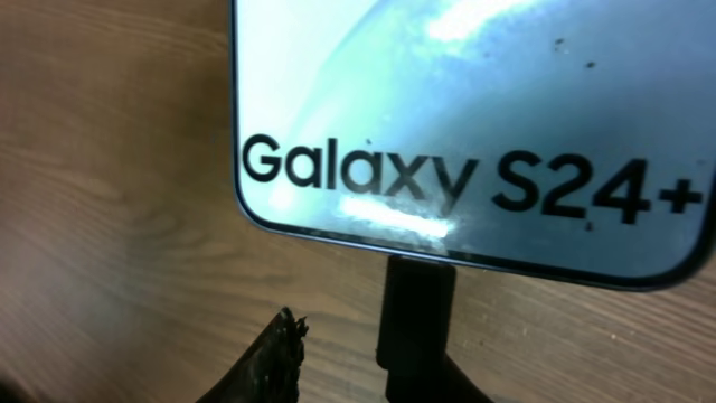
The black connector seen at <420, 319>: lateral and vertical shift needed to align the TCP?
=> 0.01 meters to the right; 0.02 meters up
